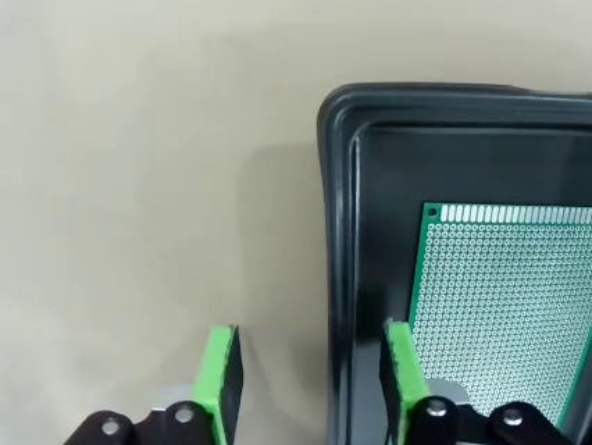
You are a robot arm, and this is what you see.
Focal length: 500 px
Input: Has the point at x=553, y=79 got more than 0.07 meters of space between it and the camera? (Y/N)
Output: Y
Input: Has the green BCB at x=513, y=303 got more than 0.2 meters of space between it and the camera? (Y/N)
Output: N
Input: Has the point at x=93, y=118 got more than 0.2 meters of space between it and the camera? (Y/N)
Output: N
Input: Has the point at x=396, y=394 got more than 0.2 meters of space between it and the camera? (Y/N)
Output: N
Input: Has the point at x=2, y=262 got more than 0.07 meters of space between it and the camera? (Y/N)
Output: Y
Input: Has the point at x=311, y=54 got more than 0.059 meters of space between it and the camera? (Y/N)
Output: Y
